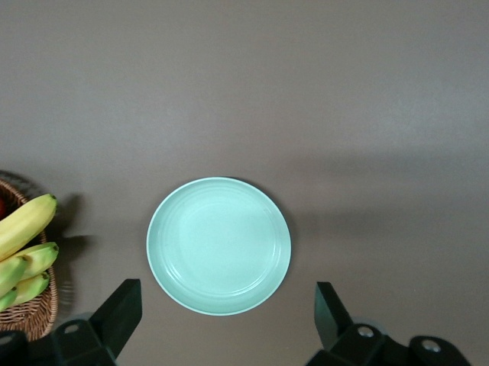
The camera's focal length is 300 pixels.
Operator: From which side should air be blown at the brown wicker basket seen at (31, 317) to move it away from the photo's middle, right or left?
Robot: Right
Operator: Say someone nudges the brown wicker basket seen at (31, 317) straight away from the middle of the picture. Would it slide right or left?
Robot: Left
